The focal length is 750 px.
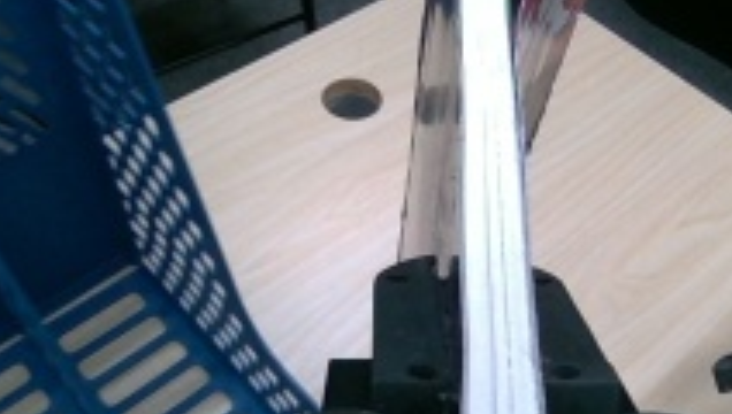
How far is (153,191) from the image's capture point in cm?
39.5

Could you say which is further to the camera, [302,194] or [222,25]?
[222,25]

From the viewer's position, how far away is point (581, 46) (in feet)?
2.262

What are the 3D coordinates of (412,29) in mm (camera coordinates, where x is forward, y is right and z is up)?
(696, 43, 159)

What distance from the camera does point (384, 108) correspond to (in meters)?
0.627

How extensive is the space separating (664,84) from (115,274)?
0.482m

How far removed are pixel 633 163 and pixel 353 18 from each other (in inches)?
11.10

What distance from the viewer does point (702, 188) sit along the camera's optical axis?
585 millimetres

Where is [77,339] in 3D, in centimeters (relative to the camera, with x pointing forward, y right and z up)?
(48.0, -18.3, -8.5)

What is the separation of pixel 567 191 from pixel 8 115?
38.6 cm

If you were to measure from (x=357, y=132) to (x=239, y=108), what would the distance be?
0.319 feet

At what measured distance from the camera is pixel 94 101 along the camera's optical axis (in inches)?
15.15

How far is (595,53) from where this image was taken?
683mm

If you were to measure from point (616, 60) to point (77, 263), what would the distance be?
1.584 feet

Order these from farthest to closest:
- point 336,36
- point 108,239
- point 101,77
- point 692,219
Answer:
point 336,36 → point 692,219 → point 108,239 → point 101,77

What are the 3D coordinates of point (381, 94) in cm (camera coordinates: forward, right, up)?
(63.9, 1.4, 9.2)

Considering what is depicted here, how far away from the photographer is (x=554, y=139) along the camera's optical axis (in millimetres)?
612

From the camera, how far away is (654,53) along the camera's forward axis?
5.274 ft

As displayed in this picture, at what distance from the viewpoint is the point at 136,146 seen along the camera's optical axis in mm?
373

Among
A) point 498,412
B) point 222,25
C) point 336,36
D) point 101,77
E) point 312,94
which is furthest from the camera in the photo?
point 222,25

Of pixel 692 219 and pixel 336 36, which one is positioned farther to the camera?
pixel 336 36

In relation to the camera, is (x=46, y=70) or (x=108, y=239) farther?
(x=108, y=239)

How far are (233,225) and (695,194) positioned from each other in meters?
0.356
